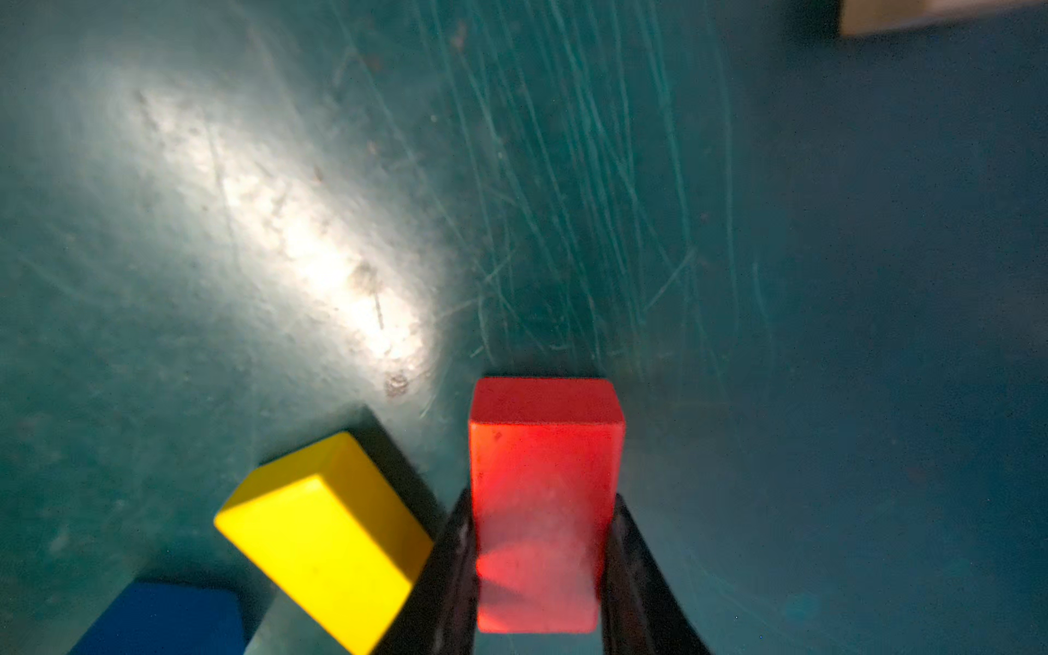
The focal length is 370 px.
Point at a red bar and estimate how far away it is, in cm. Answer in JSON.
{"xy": [547, 428], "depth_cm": 6.7}
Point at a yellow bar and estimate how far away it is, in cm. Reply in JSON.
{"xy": [314, 517], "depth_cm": 8.2}
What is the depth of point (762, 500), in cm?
10.0
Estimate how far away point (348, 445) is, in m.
0.09
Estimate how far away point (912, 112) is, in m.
0.07
